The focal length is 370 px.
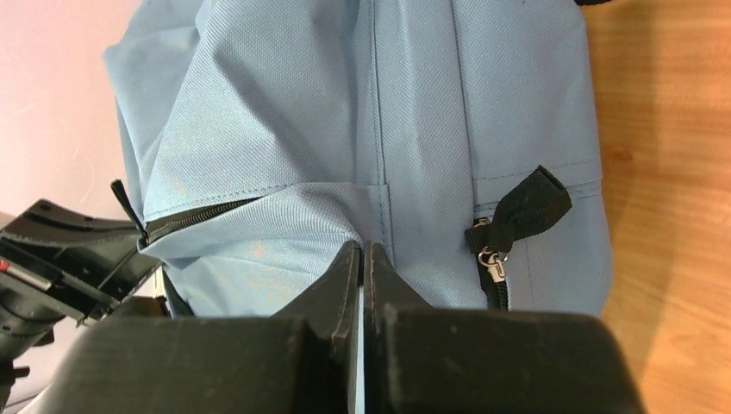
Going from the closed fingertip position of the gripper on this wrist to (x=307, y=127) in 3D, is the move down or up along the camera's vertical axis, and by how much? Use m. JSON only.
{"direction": "up", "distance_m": 0.052}

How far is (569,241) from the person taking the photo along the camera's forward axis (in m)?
0.175

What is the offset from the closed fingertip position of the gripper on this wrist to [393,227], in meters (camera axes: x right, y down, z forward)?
(0.020, -0.008, 0.014)

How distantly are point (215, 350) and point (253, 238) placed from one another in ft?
0.467

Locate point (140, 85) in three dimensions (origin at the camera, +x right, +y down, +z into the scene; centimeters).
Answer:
(-13.8, -7.4, 22.8)

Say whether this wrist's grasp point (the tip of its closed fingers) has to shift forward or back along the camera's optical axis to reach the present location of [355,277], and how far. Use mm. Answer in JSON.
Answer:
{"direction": "back", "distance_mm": 47}

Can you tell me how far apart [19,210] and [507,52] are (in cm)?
75.5

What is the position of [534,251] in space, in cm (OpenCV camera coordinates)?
(7.9, 2.1, 16.9)

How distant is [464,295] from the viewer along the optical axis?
16.4 cm

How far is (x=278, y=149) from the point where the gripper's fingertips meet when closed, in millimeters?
50

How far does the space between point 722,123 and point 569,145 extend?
0.063 m

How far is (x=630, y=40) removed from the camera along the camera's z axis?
0.588ft

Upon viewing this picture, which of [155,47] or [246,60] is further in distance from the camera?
[155,47]

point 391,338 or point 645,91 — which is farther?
point 645,91

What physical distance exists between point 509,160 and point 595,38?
0.089 meters

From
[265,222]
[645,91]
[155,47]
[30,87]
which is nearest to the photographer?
[265,222]

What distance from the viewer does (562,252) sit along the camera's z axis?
0.175 meters

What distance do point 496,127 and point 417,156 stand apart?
1.51 inches

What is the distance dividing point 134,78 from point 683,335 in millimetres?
336

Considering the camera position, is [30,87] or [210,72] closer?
[210,72]

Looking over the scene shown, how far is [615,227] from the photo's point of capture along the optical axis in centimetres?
19.3

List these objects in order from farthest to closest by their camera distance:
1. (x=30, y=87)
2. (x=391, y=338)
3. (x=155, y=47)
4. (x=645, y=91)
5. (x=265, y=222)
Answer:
(x=30, y=87) > (x=155, y=47) > (x=645, y=91) > (x=265, y=222) > (x=391, y=338)

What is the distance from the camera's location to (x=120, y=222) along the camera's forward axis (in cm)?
31.2

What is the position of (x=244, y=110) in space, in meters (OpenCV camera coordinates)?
(-0.049, -0.039, 0.154)

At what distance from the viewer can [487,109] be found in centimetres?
16.3

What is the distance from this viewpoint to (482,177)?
165mm

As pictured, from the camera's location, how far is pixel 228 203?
0.543ft
